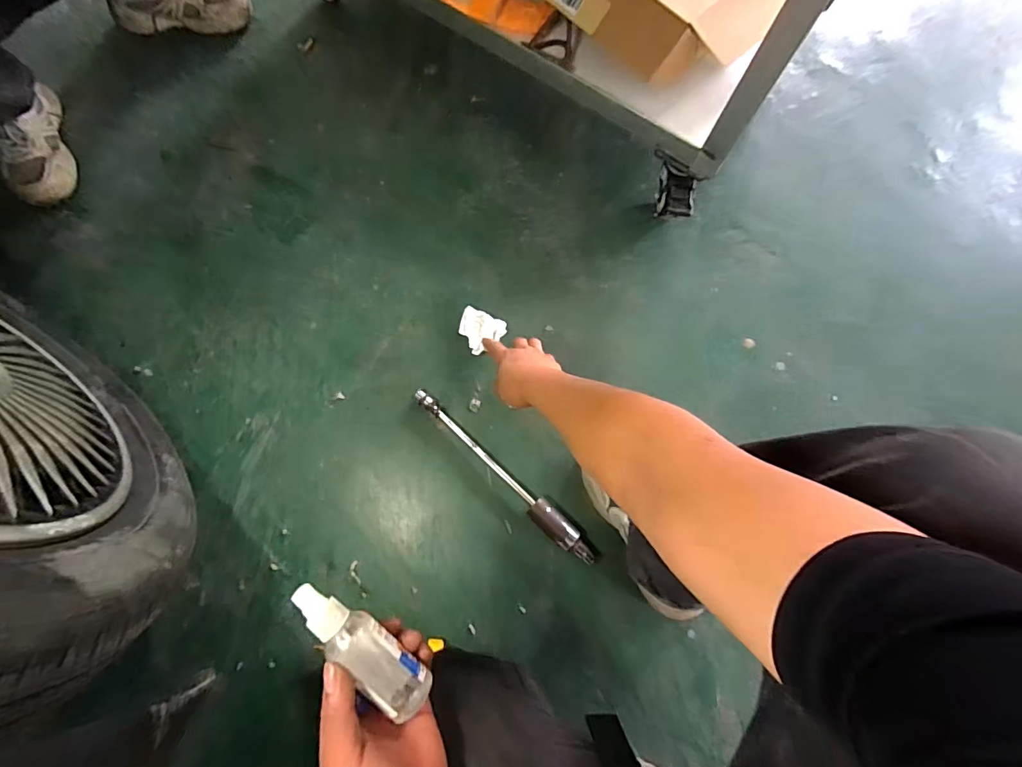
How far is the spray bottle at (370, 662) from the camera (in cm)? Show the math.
Edges: (297, 588), (422, 707)
Physical size ≈ 13.8 cm
Size in the image = √((422 − 297)² + (707 − 588)²) = 173 px
Focal length ≈ 460 px
Distance from the camera = focal length × physical size / size in the image = 460 × 13.8 / 173 = 36.7 cm
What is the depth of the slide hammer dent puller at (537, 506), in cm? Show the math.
Edges: (414, 395), (597, 561)
Physical size ≈ 38.5 cm
Size in the image = √((597 − 414)² + (561 − 395)²) = 247 px
Distance from the camera = focal length × physical size / size in the image = 460 × 38.5 / 247 = 71.7 cm
